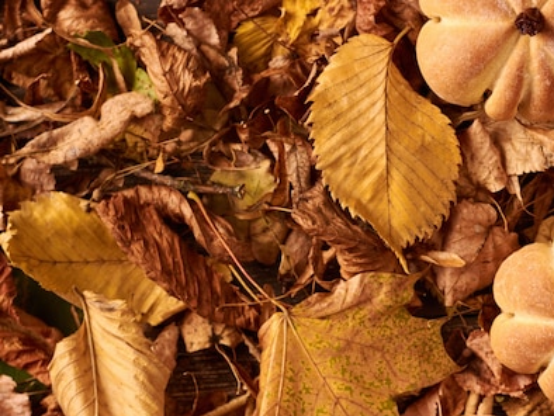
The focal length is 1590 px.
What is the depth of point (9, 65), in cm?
68.5
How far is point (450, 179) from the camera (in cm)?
64.2
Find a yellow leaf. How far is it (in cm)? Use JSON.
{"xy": [114, 406], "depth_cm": 65.4}
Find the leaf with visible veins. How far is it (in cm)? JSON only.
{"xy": [343, 385], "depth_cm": 64.7}
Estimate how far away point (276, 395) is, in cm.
64.4
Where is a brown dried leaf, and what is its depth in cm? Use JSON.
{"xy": [175, 262], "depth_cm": 66.5}
